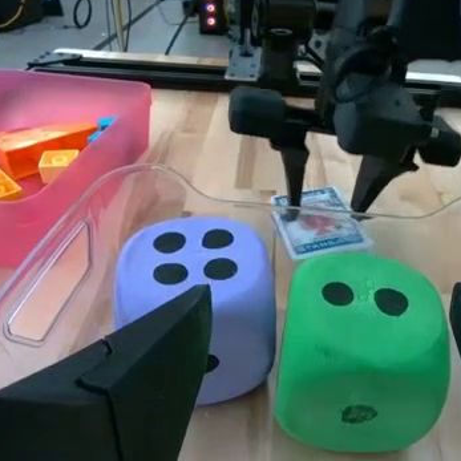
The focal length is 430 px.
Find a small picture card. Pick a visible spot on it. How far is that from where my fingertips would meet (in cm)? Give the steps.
Where the fingertips would meet: at (336, 302), depth: about 11.0 cm
Small picture card: at (322, 227), depth: about 40.2 cm
Forward = object depth - fingertip depth = 40.2 - 11.0 = 29.2 cm
Right of the fingertips: about 1.4 cm
Down from the fingertips: about -1.8 cm
Distance = sqrt(forward^2 + right^2 + down^2) = sqrt(29.2^2 + 1.4^2 + (-1.8)^2) = 29.3 cm
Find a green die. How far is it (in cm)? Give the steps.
Position in the image: (362, 342)
Edges: (281, 342), (450, 365)
Size in the image = sqrt((450 - 281)^2 + (365 - 342)^2) = 171 px
Actual size: about 7.7 cm
Distance = focal length * actual size / size in the image = 430 * 7.7 / 171 = 19.4 cm
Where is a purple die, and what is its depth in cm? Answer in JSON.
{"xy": [242, 318], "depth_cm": 21.8}
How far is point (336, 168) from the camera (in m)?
0.51
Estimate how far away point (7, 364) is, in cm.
26.6
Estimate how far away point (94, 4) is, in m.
4.55
